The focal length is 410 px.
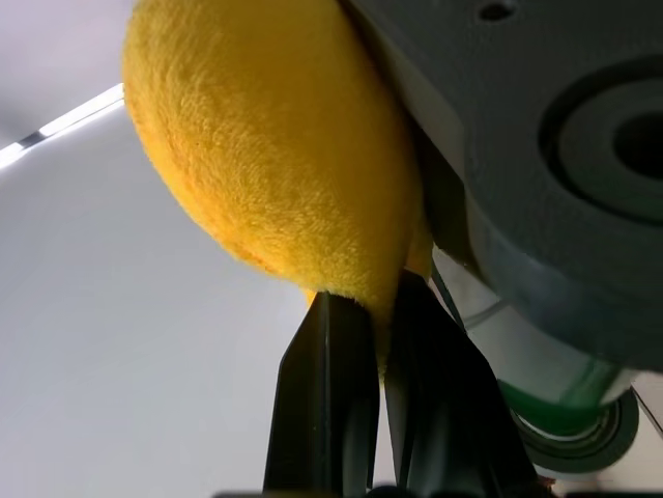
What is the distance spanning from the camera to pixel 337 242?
6.7 cm

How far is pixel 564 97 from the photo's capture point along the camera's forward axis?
0.052 m

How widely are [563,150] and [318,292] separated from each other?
4.4 cm

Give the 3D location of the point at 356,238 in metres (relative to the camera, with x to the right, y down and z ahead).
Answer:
(0.004, -0.002, 0.067)

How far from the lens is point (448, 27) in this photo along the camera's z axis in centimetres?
6.1

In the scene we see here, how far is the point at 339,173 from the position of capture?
0.064 metres

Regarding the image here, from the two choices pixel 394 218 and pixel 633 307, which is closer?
pixel 633 307

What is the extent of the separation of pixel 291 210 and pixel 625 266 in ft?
0.149

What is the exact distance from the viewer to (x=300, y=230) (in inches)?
2.61

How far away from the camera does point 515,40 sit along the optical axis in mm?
56

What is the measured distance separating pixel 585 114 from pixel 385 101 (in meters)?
0.029

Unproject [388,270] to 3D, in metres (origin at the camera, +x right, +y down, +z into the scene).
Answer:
(0.010, 0.003, 0.072)

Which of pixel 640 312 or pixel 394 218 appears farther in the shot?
pixel 394 218

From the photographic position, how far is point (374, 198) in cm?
6.7

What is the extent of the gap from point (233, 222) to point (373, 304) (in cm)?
2.8

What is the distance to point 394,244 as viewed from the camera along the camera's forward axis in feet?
0.234

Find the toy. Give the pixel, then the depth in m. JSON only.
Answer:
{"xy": [269, 144], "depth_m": 0.062}

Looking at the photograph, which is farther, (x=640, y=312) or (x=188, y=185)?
(x=188, y=185)
